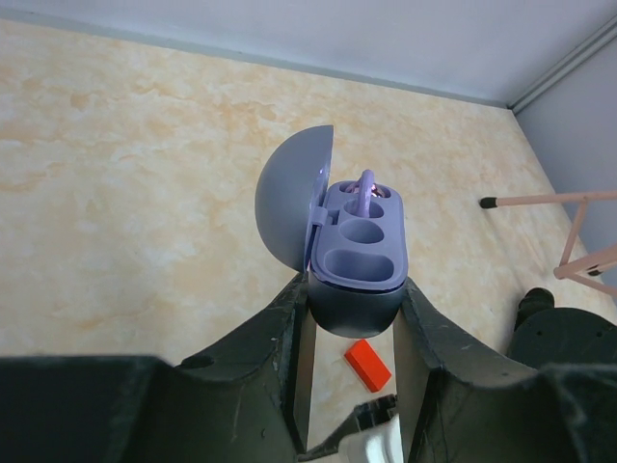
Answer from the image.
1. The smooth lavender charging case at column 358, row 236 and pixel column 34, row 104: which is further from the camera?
pixel column 34, row 104
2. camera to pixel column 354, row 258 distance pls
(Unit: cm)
~11 centimeters
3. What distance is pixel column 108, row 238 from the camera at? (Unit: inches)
~15 inches
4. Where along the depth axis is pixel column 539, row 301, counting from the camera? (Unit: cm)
~57 centimeters
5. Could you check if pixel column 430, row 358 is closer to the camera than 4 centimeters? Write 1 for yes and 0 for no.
0
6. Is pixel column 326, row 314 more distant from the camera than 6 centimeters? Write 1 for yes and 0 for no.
1
